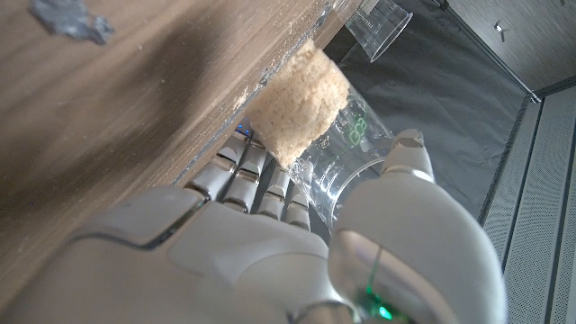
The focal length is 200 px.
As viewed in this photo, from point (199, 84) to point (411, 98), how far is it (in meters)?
0.806

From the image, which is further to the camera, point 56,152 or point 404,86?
point 404,86

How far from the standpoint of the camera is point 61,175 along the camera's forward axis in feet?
0.337

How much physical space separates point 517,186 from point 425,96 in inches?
44.50

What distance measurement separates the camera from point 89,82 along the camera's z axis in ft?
0.277

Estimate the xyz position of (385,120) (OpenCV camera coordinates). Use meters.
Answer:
(0.331, -0.159, 0.702)

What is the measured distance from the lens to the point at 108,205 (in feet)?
0.520

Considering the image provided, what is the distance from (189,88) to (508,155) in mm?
1178

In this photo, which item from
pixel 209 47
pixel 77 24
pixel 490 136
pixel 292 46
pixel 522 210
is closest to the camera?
pixel 77 24

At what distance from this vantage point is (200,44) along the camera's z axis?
0.424ft

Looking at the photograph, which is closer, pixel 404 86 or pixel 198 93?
pixel 198 93

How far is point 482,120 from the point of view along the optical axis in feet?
2.682

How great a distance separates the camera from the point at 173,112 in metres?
0.153

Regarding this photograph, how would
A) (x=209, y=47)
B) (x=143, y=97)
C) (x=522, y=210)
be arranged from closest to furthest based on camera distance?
(x=143, y=97) → (x=209, y=47) → (x=522, y=210)

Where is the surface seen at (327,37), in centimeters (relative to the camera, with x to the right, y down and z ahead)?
(10.1, -34.4, 56.5)

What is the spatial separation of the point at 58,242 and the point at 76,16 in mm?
143

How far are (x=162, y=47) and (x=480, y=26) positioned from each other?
87.35 inches

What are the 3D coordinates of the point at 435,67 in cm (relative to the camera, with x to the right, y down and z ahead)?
(57.4, -37.7, 79.9)

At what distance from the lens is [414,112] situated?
739 mm

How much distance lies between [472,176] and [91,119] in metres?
1.040

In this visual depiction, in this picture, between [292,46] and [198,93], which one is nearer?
[198,93]

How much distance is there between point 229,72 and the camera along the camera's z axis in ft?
0.623

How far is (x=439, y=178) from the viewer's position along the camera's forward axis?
727 millimetres
